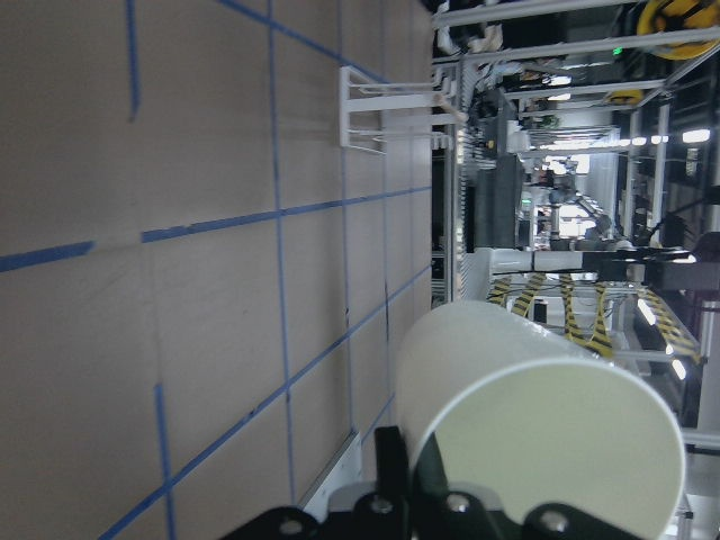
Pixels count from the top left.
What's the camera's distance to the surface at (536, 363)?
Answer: 13.0 cm
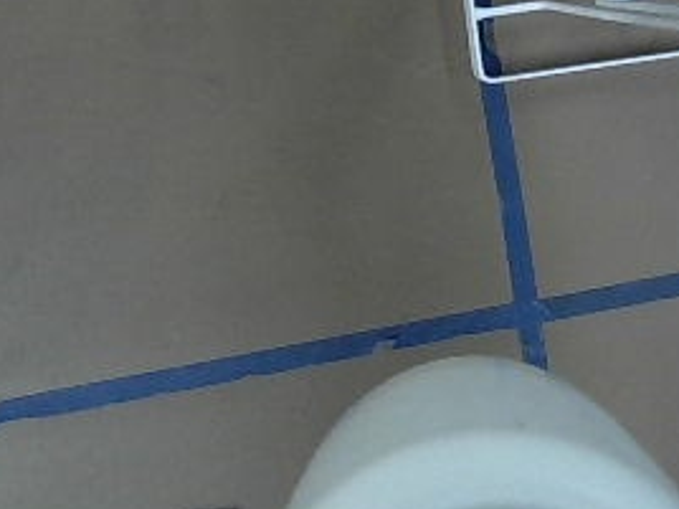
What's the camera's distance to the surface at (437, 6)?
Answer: 45.4 cm
